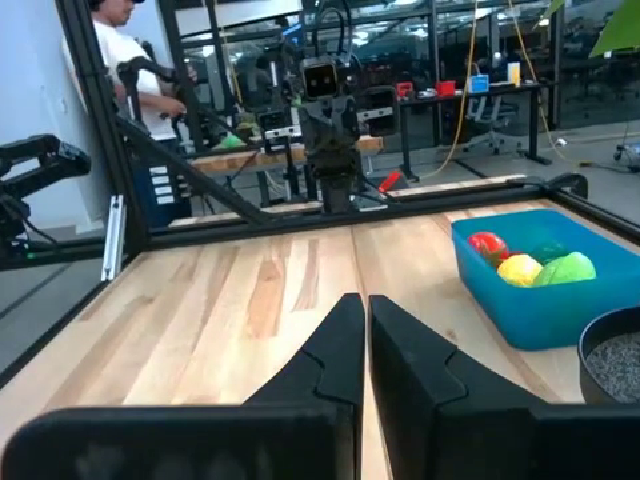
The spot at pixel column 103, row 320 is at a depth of 54.1cm.
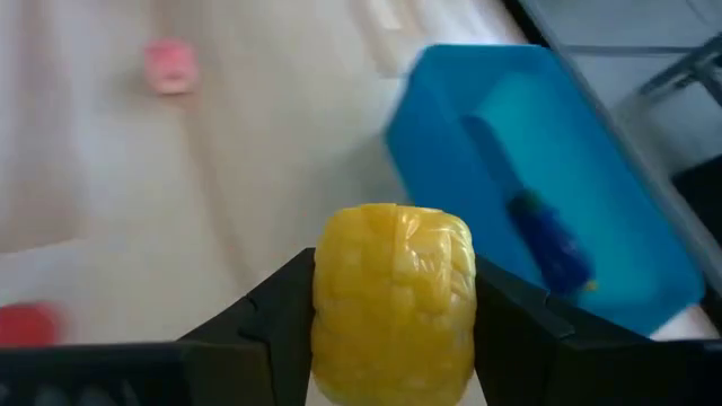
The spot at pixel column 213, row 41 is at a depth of 23.5cm.
